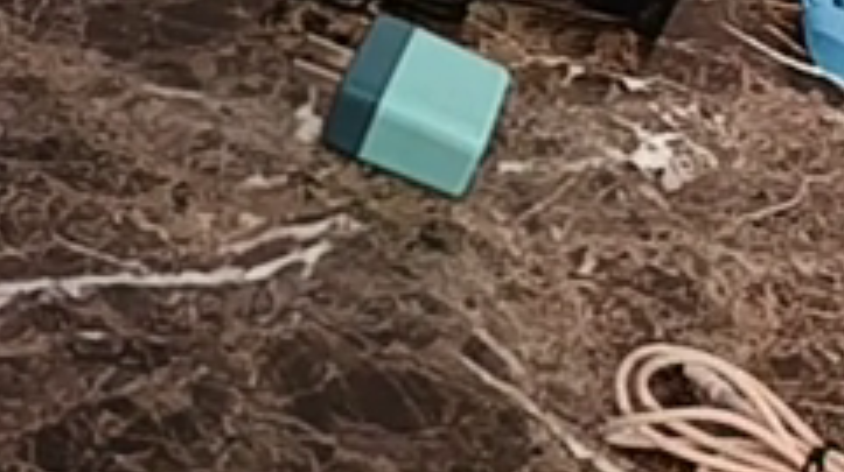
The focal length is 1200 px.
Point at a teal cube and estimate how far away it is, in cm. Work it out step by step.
Pixel: (425, 106)
Opposite edges: (340, 76), (490, 136)
Span in pixels = √((490 − 340)² + (136 − 76)²) = 162 px
True span ≈ 4.5 cm
Distance = focal length × true span / span in pixels = 1200 × 4.5 / 162 = 33.3 cm
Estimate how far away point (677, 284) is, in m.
0.337
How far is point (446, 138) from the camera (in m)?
0.332
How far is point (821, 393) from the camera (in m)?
0.314
